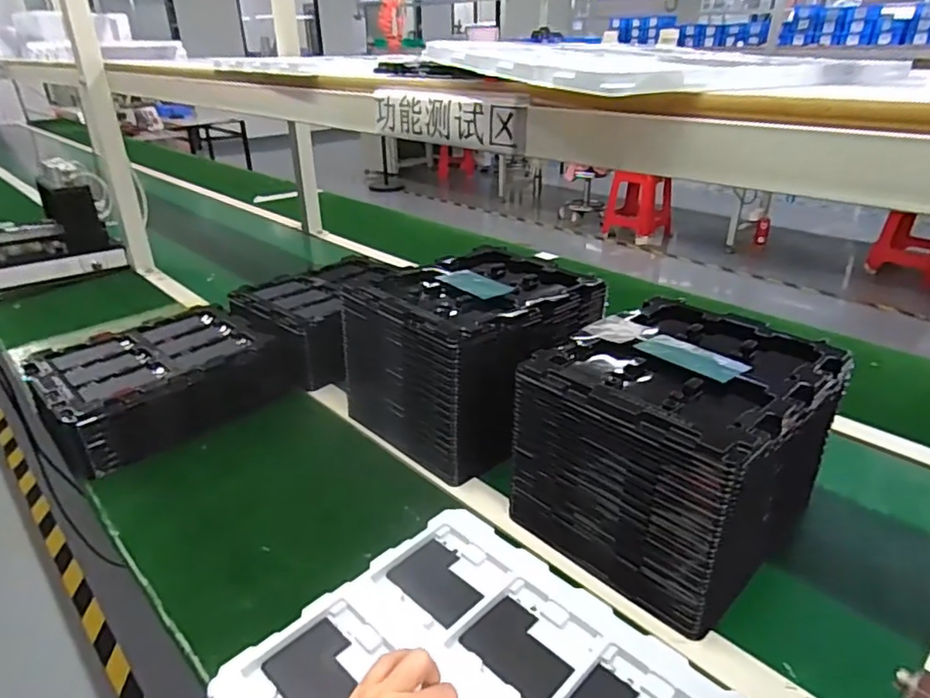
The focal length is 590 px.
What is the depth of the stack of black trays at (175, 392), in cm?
84.7
